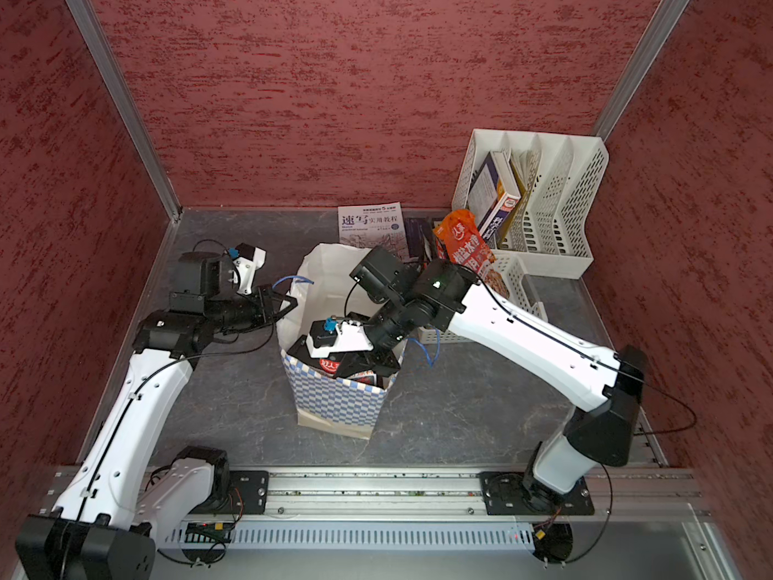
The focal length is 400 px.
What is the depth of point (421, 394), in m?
0.880
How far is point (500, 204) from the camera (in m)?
0.952
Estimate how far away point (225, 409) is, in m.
0.856
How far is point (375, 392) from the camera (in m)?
0.613
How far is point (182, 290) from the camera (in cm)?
56.3
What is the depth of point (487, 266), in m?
0.974
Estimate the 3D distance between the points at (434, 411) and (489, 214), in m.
0.484
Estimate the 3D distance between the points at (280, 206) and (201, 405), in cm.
63.1
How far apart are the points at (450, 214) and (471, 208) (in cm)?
17.6
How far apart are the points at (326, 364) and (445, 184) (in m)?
0.755
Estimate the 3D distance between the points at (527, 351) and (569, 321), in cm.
65.7
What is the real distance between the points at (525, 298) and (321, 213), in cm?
62.0
